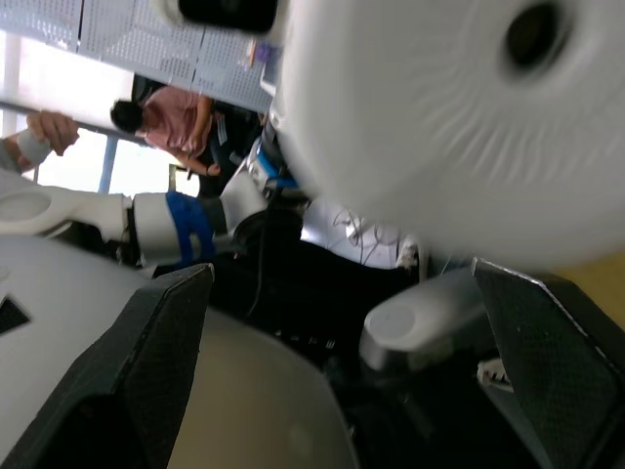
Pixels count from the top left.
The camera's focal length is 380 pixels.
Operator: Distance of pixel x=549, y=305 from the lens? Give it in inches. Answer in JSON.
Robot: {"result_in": 2.9}
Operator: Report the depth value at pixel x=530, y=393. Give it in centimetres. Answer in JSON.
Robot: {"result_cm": 7.6}
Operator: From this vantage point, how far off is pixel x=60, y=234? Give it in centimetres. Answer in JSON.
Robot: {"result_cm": 27.0}
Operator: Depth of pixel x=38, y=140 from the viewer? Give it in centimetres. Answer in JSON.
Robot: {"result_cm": 81.7}
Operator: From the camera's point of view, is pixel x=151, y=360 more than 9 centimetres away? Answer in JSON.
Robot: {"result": false}
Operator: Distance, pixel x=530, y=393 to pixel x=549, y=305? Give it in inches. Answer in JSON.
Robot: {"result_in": 0.7}
